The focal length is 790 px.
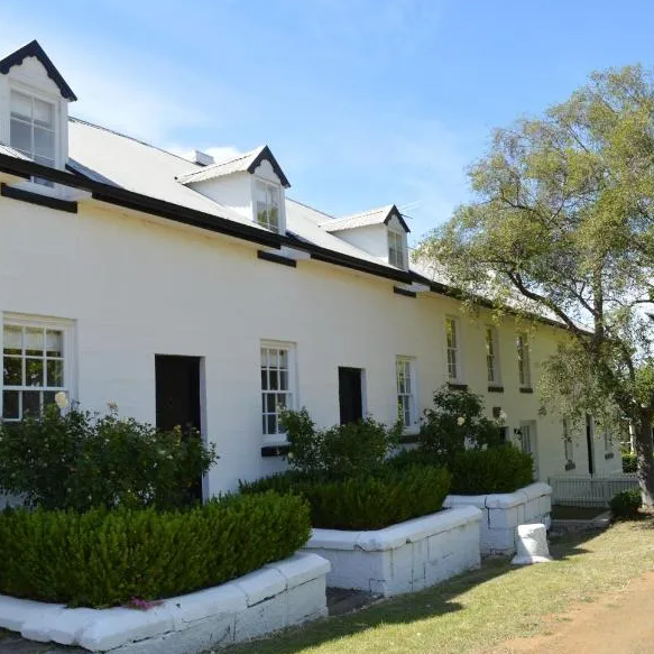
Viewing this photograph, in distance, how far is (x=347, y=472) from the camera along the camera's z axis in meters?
11.7

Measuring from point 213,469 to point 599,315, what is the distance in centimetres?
875

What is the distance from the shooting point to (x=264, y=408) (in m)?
13.0

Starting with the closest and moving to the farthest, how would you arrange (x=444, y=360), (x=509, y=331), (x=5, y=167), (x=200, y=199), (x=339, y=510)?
(x=5, y=167) → (x=339, y=510) → (x=200, y=199) → (x=444, y=360) → (x=509, y=331)

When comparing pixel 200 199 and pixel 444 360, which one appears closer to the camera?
pixel 200 199

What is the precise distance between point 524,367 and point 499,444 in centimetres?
723

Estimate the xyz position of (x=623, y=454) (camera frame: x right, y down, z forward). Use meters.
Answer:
(14.85, 6.41, 39.51)

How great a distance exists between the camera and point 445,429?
1597cm

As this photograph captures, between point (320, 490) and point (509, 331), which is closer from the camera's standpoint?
point (320, 490)

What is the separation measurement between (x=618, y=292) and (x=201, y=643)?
1114cm

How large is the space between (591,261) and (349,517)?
7.26 metres

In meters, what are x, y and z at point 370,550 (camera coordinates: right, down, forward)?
(0.54, 2.75, 9.72)

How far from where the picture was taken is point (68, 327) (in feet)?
32.4

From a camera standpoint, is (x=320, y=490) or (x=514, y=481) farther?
(x=514, y=481)

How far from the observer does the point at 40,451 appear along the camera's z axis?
805cm

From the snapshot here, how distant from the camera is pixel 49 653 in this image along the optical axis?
6.26 metres

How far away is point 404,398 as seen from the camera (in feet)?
55.8

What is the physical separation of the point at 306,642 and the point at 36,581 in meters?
2.46

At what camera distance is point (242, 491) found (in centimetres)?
1164

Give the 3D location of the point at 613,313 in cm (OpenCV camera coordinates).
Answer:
(559, -26, 1541)

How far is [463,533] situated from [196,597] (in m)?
5.73

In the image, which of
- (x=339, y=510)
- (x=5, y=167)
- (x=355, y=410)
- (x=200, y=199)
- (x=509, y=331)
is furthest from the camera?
(x=509, y=331)

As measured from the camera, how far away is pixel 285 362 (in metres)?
13.7
